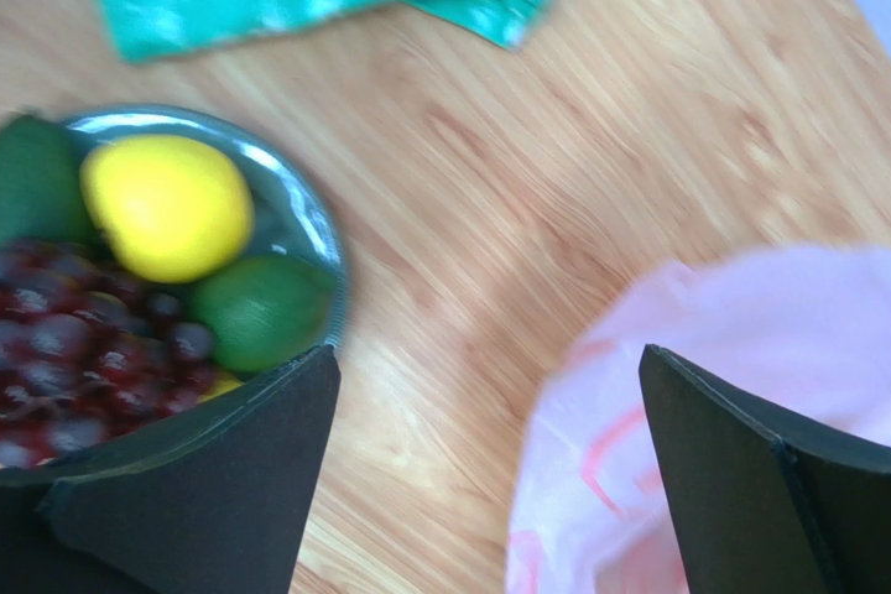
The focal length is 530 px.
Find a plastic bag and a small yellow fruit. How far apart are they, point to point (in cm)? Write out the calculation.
Plastic bag: at (161, 27), depth ~ 30.6 cm
Small yellow fruit: at (165, 188), depth ~ 26.5 cm
Difference in the image plane ~ 10.5 cm
Depth difference = 30.6 - 26.5 = 4.1 cm
Distance = sqrt(difference in the image plane**2 + depth difference**2) = sqrt(10.5**2 + 4.1**2) = 11.3 cm
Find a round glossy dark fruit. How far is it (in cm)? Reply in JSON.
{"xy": [0, 337], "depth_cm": 21.0}
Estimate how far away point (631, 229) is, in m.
0.416
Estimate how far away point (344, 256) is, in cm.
36.3
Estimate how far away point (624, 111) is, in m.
0.406
